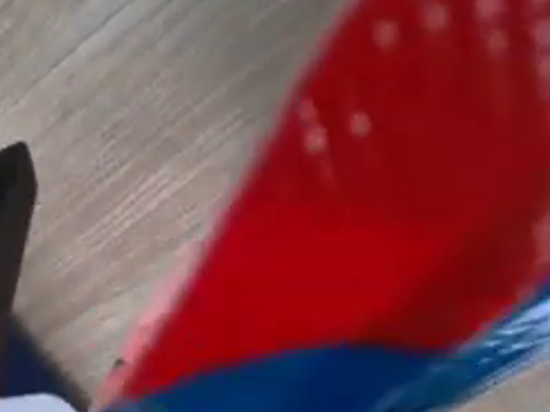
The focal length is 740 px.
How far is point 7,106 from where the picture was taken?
0.815 feet

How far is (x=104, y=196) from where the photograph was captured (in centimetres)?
25.0

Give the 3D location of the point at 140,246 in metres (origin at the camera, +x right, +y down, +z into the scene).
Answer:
(-0.047, 0.014, 0.253)

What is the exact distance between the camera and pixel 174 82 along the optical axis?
223 mm

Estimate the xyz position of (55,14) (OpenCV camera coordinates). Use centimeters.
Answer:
(-6.9, -6.0, 22.8)

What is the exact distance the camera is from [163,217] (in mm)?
244

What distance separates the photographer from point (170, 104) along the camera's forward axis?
227 mm

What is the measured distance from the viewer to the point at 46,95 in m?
0.241

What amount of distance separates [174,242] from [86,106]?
53mm

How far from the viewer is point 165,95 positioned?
22.5cm

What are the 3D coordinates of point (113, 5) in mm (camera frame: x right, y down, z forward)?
(-49, -60, 220)

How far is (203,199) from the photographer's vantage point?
236 mm

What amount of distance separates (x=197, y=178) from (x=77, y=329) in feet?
0.289

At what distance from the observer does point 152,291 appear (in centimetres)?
25.9
